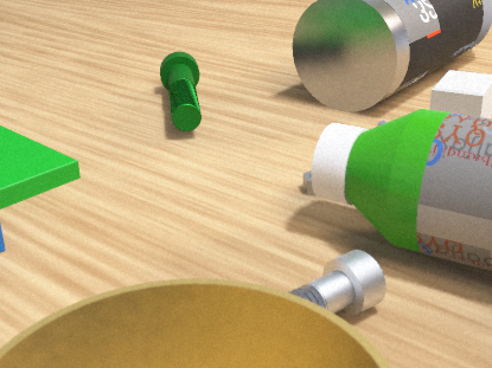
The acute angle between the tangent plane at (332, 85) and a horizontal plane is 90 deg.
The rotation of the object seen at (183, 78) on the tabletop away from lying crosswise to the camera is 82 deg.
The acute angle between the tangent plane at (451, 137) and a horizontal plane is 27 deg.
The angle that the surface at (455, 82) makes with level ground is 0 deg.
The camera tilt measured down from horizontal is 26 deg.
